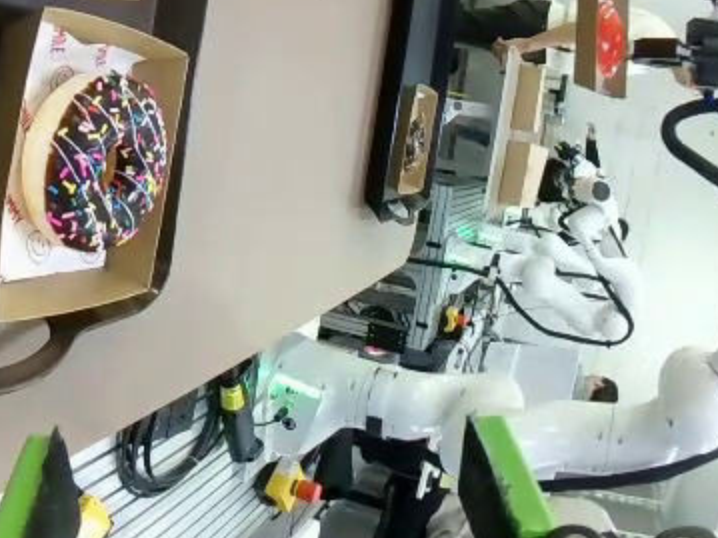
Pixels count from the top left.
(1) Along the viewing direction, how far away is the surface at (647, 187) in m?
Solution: 4.26 metres
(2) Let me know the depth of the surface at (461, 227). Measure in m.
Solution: 2.75 metres
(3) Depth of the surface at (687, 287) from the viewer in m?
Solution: 4.23 metres
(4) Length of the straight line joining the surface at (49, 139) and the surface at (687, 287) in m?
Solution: 4.49 metres
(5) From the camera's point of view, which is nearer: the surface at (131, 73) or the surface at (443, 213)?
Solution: The surface at (131, 73)
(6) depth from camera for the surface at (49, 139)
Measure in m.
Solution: 0.31 metres
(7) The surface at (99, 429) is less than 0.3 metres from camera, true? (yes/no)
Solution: No
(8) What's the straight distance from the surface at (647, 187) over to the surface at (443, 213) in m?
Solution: 2.20 metres
